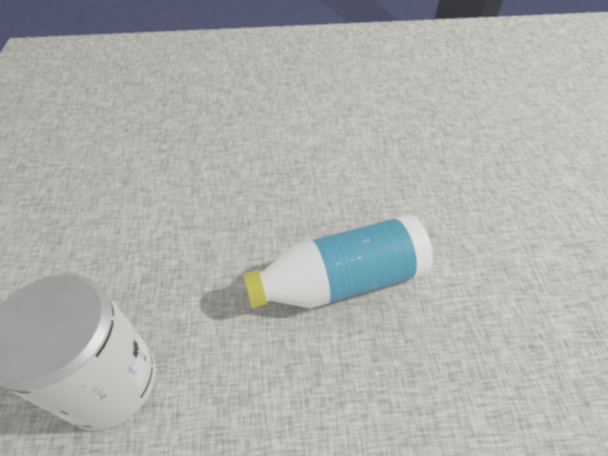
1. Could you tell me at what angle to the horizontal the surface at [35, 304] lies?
Around 0 degrees.
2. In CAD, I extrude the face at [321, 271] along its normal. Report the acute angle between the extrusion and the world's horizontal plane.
Around 60 degrees.
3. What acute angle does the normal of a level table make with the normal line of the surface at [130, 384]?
Around 90 degrees.
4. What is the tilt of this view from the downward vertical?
Around 37 degrees.
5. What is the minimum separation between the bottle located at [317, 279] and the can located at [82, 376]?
Around 8.7 cm.
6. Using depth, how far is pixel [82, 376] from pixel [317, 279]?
Around 17.5 cm.
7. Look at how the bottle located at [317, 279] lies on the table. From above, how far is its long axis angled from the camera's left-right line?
Around 18 degrees.
